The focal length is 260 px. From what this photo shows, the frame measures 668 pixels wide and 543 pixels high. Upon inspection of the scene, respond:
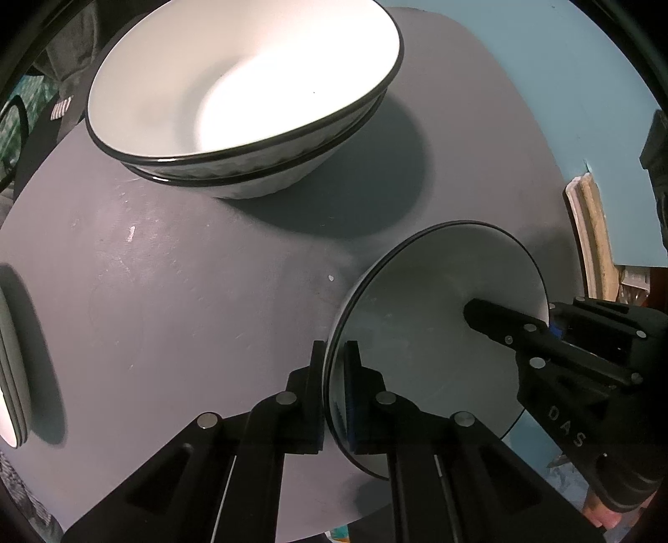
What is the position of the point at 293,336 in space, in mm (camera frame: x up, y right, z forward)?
(-28, -20, 130)

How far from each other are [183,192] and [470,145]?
18.7 cm

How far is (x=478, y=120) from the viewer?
14.5 cm

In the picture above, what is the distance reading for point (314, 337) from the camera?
5.18 inches

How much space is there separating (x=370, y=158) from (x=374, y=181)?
1.4 cm

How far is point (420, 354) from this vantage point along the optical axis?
127mm

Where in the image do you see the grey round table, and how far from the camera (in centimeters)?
(167, 293), 11.6 centimeters

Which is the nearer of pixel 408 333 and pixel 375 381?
pixel 375 381

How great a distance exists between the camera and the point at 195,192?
0.380ft

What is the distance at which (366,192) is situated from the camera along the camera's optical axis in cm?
13.2

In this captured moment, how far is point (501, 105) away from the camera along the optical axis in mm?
150

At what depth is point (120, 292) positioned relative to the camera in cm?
10.9

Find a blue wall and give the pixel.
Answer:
(563,83)

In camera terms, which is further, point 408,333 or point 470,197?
point 470,197

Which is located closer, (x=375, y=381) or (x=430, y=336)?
(x=375, y=381)

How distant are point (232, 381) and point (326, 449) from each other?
0.072 meters

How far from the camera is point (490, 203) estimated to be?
0.149m

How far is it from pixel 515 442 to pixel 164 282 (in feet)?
1.087

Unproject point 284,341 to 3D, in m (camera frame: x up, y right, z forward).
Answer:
(-0.031, -0.025, 0.129)
